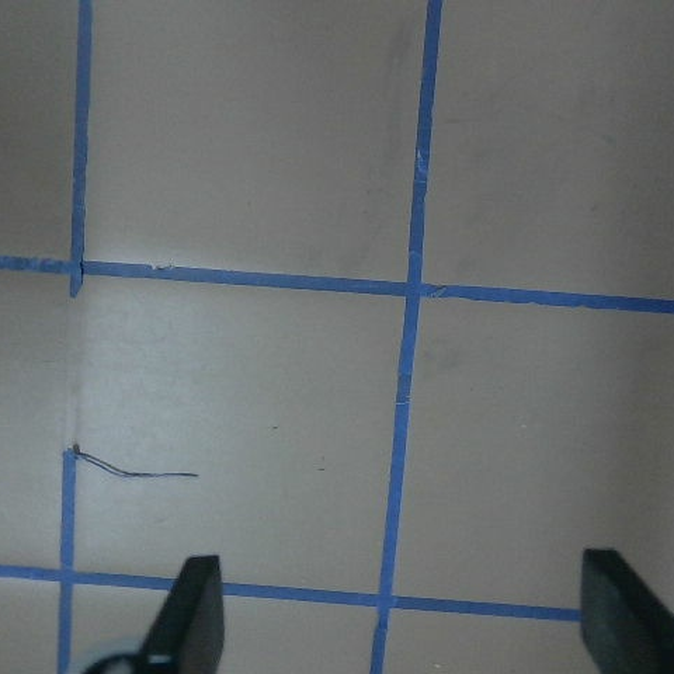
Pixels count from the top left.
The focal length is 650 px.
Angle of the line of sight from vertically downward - 7°
